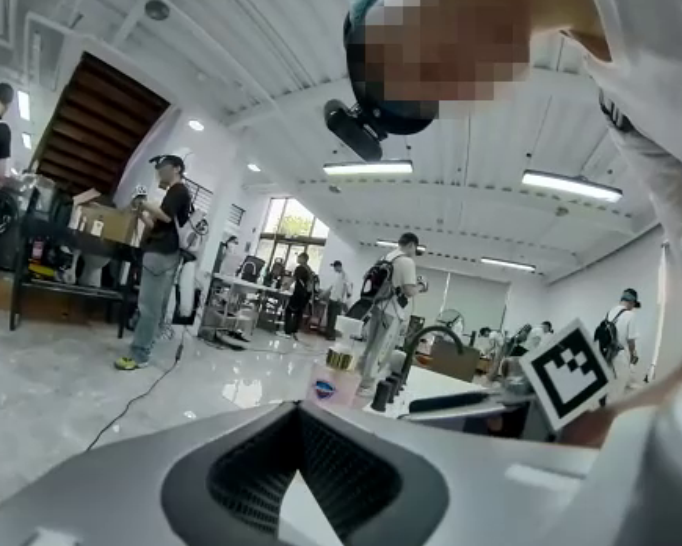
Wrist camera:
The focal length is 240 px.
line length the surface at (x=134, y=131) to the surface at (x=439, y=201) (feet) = 15
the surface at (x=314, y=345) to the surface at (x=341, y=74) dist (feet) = 13
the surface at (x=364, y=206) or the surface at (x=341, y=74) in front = surface at (x=341, y=74)
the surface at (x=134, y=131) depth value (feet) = 7
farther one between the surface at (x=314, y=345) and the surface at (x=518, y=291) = surface at (x=518, y=291)
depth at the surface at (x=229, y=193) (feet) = 10
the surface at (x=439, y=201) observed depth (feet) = 13
